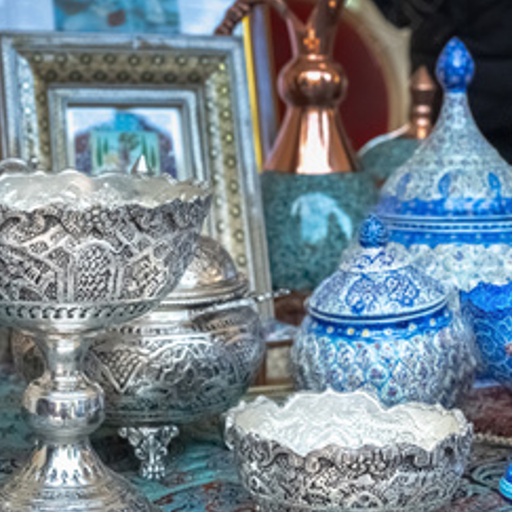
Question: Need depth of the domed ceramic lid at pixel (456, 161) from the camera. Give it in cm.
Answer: 160.9

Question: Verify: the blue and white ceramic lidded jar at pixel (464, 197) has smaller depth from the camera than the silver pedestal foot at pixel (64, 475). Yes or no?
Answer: No.

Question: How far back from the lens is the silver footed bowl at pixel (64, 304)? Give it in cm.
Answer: 130.2

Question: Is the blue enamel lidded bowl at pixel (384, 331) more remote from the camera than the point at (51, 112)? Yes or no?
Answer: No.

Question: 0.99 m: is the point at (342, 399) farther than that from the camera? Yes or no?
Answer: Yes.

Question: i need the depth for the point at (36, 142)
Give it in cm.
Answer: 171.0

